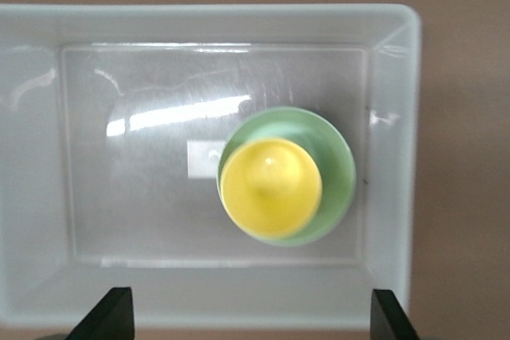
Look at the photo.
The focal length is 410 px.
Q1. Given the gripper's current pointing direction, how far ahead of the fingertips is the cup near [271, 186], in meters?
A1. 0.146

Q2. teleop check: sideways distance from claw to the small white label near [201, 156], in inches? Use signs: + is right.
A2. -2.5

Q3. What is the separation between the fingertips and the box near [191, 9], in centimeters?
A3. 20.8

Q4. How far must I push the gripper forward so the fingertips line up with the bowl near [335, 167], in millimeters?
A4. 185

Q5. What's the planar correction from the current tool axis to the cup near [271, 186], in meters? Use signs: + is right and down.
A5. 0.006, -0.030

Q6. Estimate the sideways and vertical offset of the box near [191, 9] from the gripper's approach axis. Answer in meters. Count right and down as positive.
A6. -0.049, -0.156

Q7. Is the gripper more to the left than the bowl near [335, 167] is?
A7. yes

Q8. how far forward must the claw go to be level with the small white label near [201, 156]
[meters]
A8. 0.232

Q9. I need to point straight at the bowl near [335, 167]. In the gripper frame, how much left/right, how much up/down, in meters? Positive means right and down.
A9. 0.059, -0.041

